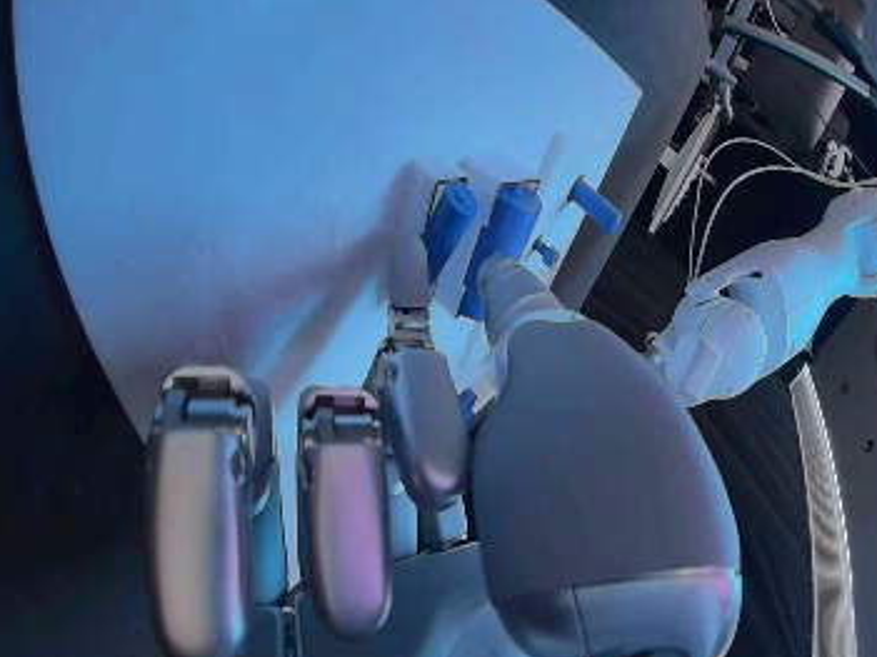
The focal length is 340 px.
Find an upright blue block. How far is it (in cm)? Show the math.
Location: (505, 228)
Edge pixels: (477, 238), (521, 256)
Span in pixels = √((521 - 477)² + (256 - 238)²) = 48 px
Physical span ≈ 2.2 cm
Distance = focal length · physical span / span in pixels = 340 · 2.2 / 48 = 15.6 cm
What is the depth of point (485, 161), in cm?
14.9
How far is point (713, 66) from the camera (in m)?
0.828
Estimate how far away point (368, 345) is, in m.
0.164
